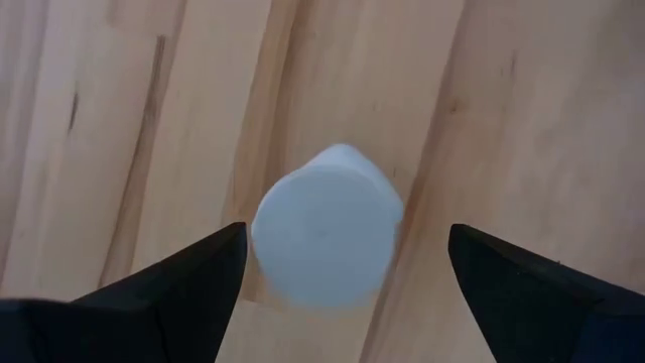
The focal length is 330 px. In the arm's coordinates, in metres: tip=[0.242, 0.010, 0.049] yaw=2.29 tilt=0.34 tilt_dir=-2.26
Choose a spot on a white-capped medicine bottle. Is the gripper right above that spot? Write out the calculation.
White-capped medicine bottle: at (327, 227)
Spot straight below the gripper: (354, 241)
Error right in the image ≈ -0.008 m
Error up in the image ≈ 0.009 m
Image right, in the arm's axes = (cos(yaw), sin(yaw)) = (cos(2.29), sin(2.29)) = (-0.659, 0.752)
Image up, in the arm's axes = (-sin(yaw), cos(yaw)) = (-0.752, -0.659)
Move = error right · image right + error up · image up = -0.008 · (-0.659, 0.752) + 0.009 · (-0.752, -0.659) = (-0.001, -0.012) m
Target = tip + move = (0.242, 0.010) + (-0.001, -0.012) = (0.241, -0.002) m
Distance to move = √((-0.001)² + (-0.012)²) = 0.012 m
Lined up (within 0.02 m)? 0.012 < 0.02, so yes
